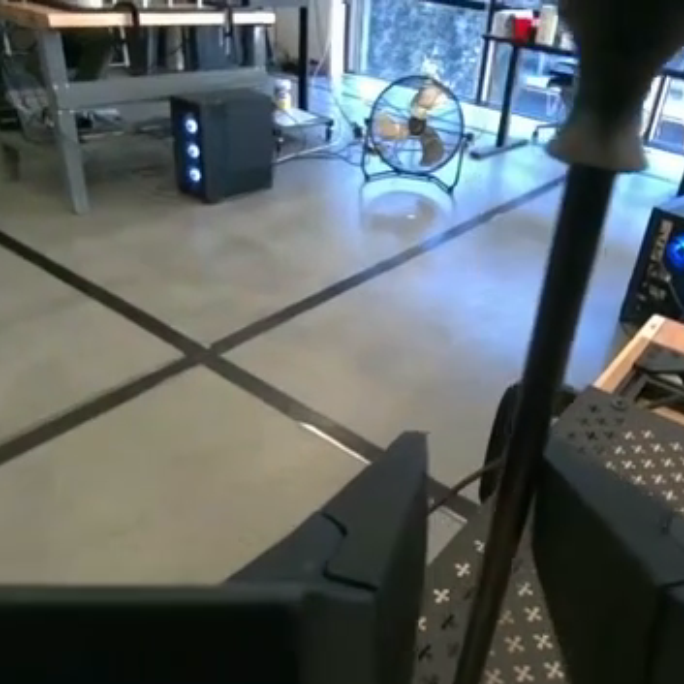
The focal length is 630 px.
Vertical misalignment, gripper frame, to the top cup at (613,88): how much and which way? Answer in a sentence.
=> The up/down move of the end effector in its own frame that lines it up with the top cup at (613,88) is 2.3 in up.
Which way should I jog the tool to line it up with the top cup at (613,88), left or right? Answer in a sentence.
=> Horizontally, the top cup at (613,88) is offset from the gripper to the right.
